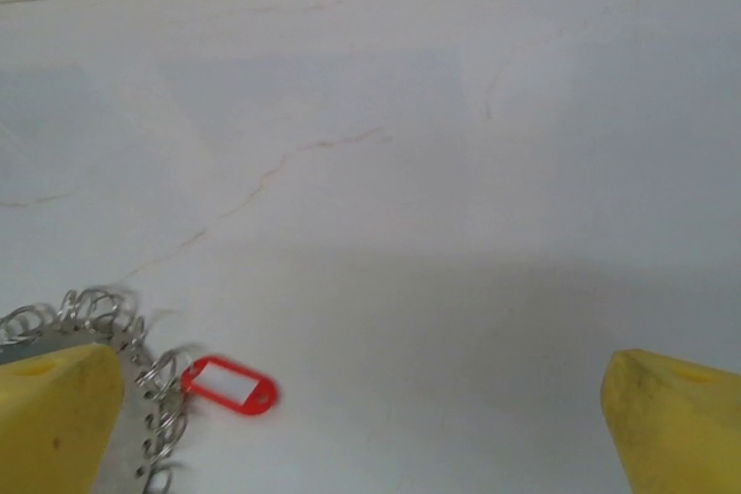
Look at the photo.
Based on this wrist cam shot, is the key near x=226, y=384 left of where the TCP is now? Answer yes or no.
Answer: yes
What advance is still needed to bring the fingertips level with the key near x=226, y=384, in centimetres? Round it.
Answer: 10 cm
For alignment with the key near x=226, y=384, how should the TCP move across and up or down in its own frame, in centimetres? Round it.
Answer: left by 6 cm and down by 11 cm
